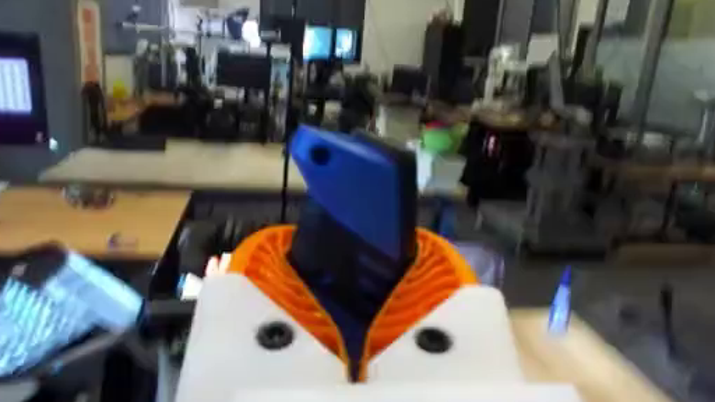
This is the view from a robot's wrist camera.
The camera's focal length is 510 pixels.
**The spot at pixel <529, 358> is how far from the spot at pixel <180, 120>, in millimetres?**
Around 3682 mm, point to point.

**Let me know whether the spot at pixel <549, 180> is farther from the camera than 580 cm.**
Nope

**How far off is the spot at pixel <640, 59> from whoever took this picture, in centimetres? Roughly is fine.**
It's roughly 485 cm from the lens.

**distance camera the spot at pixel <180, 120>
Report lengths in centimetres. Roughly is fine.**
I'd estimate 400 cm.

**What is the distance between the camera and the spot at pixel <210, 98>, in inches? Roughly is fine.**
It's about 161 in away.

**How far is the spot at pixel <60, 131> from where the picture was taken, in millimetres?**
It's 3213 mm away.

